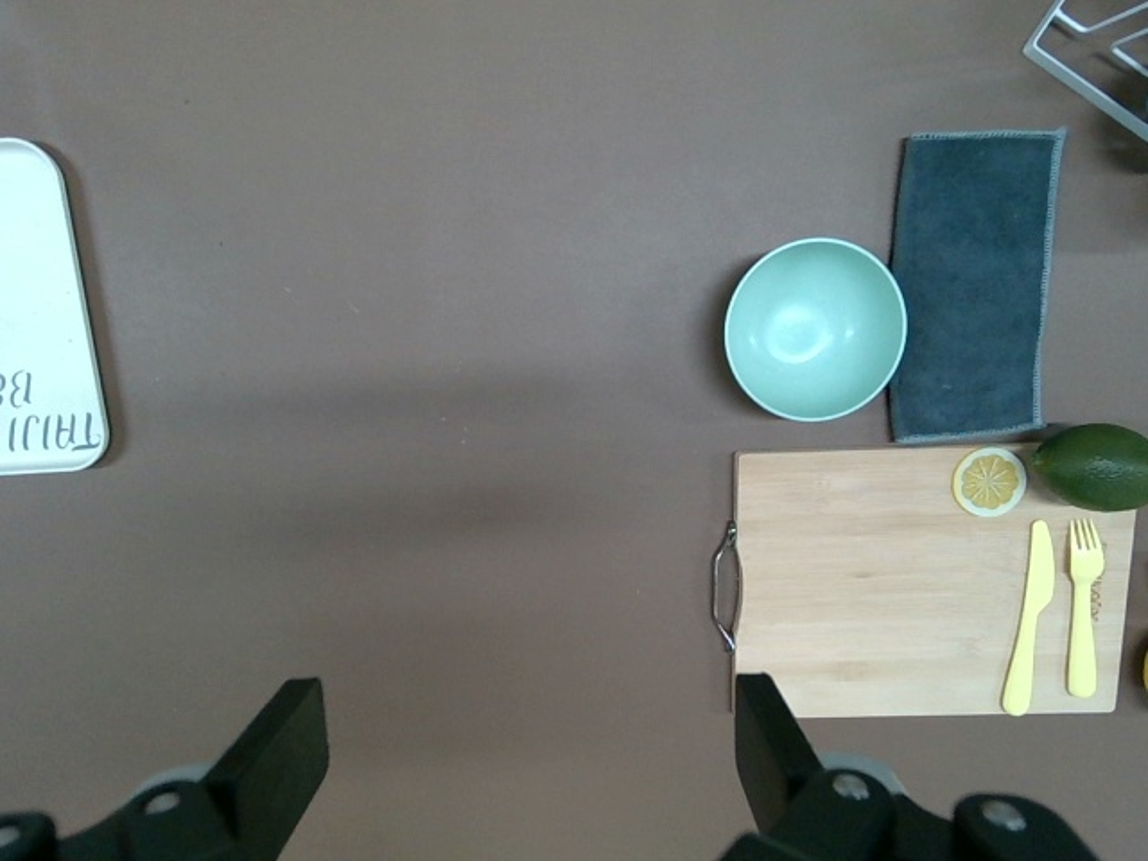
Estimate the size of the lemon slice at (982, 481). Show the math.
Actual span ≈ 5.8 cm
Edge pixels: (953, 481), (1025, 481)
Apparent span = 1025 - 953 = 72 px
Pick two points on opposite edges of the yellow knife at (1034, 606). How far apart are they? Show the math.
Actual span ≈ 16.8 cm
Edge pixels: (1015, 715), (1048, 527)
Apparent span = √((1048 - 1015)² + (715 - 527)²) = 191 px
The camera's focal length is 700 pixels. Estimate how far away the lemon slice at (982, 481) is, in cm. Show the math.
Distance = focal length · actual span / apparent span = 700 · 5.8 / 72 = 56.4 cm
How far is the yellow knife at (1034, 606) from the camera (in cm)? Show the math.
Distance = focal length · actual span / apparent span = 700 · 16.8 / 191 = 61.6 cm
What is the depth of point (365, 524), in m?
0.59
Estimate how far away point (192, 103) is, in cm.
53.5
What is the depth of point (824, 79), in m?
0.52
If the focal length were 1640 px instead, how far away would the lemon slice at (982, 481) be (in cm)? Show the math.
Distance = focal length · actual span / apparent span = 1640 · 5.8 / 72 = 132.1 cm
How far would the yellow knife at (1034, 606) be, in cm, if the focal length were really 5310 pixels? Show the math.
Distance = focal length · actual span / apparent span = 5310 · 16.8 / 191 = 467.1 cm
